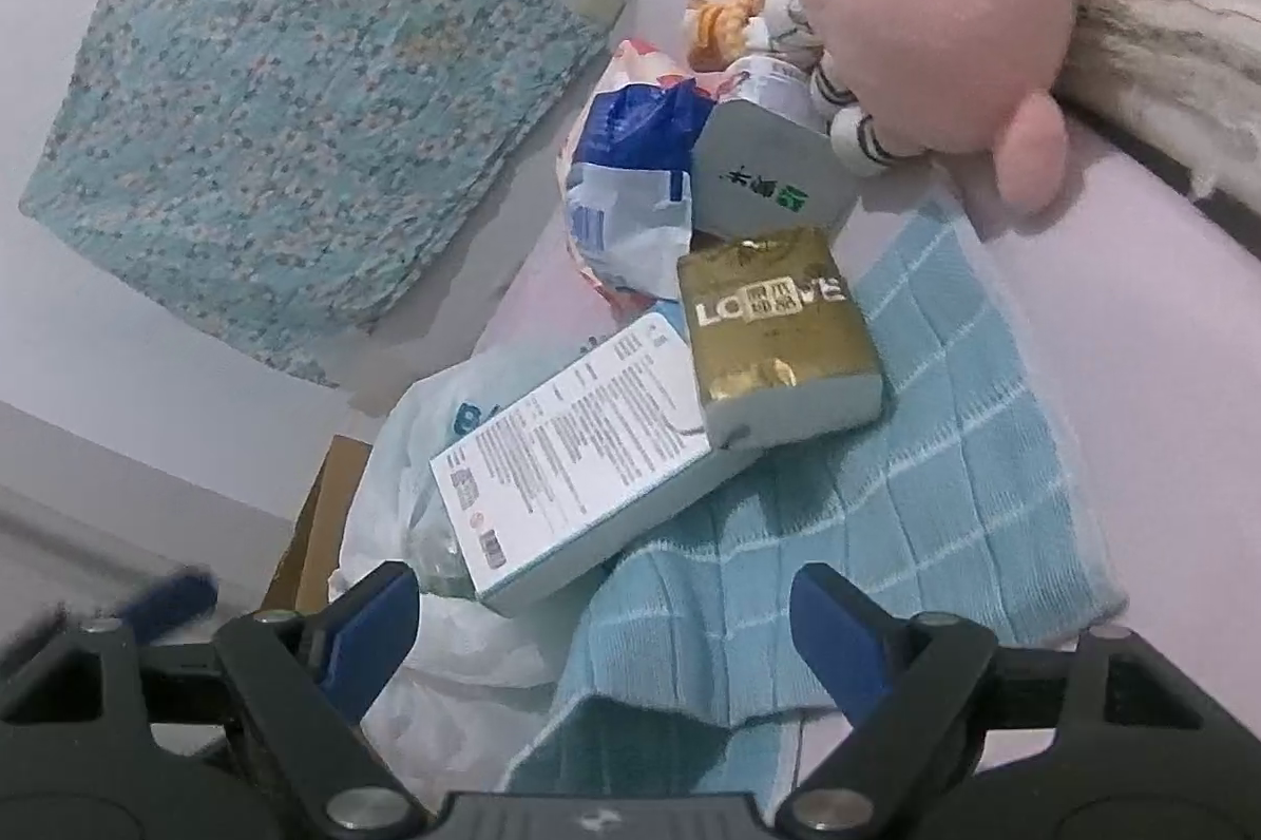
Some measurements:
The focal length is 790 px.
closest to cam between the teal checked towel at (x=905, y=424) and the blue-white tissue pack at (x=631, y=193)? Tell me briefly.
Closer: the teal checked towel
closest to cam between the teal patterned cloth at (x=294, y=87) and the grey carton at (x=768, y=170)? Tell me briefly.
Closer: the grey carton
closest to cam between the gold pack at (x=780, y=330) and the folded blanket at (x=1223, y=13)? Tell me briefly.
Closer: the folded blanket
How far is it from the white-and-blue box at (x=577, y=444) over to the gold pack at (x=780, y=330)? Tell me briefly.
Straight line: 8.3 centimetres.
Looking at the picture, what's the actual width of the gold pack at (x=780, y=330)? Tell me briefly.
About 5.4 centimetres across.
